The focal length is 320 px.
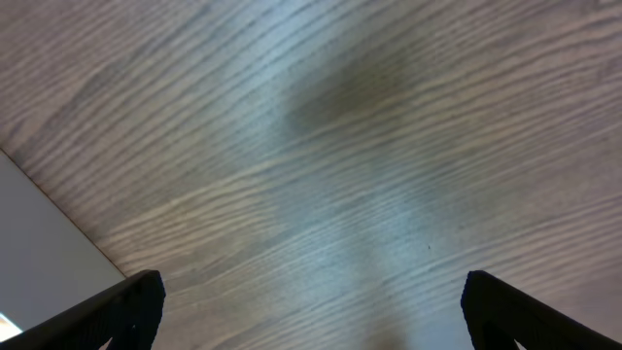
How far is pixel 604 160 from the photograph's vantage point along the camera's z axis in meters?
0.257

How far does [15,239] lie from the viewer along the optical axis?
0.820 feet

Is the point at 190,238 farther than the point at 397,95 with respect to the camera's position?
Yes

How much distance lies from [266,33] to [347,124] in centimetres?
9.2

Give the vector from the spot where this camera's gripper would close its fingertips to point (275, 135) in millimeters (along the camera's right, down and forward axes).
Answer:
(-27, -66, 166)

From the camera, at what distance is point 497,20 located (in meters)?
0.222

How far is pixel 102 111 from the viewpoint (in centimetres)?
25.9

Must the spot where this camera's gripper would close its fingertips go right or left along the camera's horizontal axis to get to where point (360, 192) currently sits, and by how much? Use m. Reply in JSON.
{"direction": "right", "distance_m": 0.046}

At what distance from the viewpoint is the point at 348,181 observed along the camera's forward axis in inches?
10.76

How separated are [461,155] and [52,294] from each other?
35.4 centimetres

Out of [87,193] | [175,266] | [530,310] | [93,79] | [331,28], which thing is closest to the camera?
[530,310]

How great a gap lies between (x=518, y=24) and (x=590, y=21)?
0.048 meters

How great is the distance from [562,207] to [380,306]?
7.49 inches

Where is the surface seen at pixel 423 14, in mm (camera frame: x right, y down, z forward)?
(82, -113, 222)

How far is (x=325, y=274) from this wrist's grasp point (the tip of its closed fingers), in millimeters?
227

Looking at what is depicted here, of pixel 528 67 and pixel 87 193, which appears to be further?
pixel 87 193

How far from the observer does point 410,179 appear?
270mm

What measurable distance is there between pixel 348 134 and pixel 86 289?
270mm

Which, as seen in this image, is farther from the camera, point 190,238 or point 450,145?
point 190,238

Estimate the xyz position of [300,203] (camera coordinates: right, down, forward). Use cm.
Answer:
(-0.7, 2.7, 28.3)

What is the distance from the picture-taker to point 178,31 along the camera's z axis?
0.233m

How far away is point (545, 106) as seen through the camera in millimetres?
243

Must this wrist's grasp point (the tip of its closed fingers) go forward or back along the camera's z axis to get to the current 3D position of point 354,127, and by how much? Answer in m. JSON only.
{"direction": "forward", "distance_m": 0.161}

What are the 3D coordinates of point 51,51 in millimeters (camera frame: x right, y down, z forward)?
(-199, -95, 242)

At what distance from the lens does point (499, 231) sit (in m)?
0.286

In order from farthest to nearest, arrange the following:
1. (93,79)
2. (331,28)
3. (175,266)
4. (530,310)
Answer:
(175,266) → (93,79) → (331,28) → (530,310)

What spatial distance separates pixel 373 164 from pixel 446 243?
0.107 m
